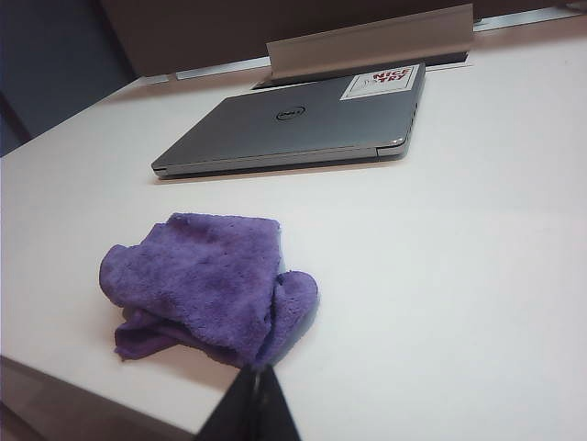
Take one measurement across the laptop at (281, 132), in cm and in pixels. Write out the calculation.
Physical span ≈ 32.3 cm
Endpoints: (166, 151), (416, 110)
Apparent span = √((416 - 166)² + (151 - 110)²) = 253 px
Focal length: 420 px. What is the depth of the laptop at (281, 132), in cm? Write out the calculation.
Depth = focal length × physical span / apparent span = 420 × 32.3 / 253 = 53.6 cm
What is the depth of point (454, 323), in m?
0.250
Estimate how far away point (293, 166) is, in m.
0.469
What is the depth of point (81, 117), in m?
0.940
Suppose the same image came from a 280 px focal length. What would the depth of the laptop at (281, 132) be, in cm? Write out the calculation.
Depth = focal length × physical span / apparent span = 280 × 32.3 / 253 = 35.7 cm
